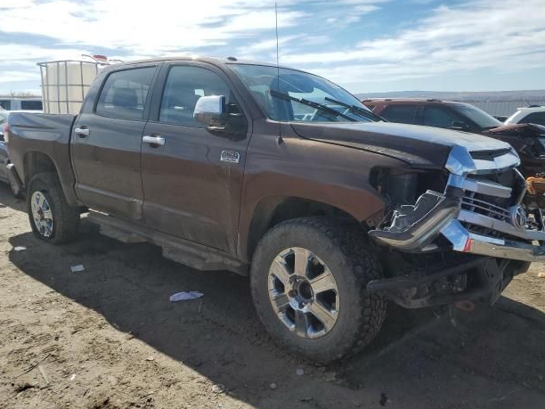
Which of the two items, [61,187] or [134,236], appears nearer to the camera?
[134,236]

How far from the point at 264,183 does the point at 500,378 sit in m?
1.96

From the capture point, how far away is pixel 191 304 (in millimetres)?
4069

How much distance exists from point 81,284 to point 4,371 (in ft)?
4.88

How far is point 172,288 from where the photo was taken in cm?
440

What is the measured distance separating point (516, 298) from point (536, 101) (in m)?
32.3

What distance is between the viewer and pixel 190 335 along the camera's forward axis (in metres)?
3.53

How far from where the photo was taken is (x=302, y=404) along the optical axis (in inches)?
108

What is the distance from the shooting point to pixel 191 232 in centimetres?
388

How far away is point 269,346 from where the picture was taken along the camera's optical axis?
3394 mm

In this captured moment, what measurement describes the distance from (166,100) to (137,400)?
7.97ft

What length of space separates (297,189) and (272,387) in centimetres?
122

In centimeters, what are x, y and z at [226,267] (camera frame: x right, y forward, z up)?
(-35, 368, -48)

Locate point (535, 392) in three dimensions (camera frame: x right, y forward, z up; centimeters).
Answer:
(158, 289, -113)

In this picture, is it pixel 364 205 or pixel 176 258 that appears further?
pixel 176 258

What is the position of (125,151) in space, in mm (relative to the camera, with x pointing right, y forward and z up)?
(-1312, 4291, 476)

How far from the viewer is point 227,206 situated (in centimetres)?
352

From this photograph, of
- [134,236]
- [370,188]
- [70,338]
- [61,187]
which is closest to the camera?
[370,188]

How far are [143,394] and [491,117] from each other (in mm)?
8350

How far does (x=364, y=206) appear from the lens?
2.72 m

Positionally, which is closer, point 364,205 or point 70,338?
point 364,205

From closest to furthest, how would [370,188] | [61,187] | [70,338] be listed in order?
[370,188] → [70,338] → [61,187]

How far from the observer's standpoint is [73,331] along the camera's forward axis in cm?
357
